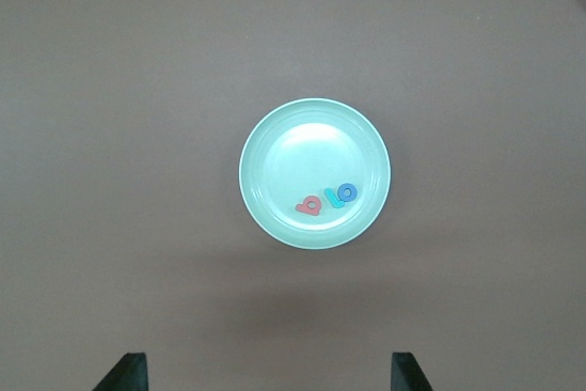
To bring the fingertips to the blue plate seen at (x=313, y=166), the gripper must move thirty-two millimetres to the right, eighty millimetres up and four hundred three millimetres forward.
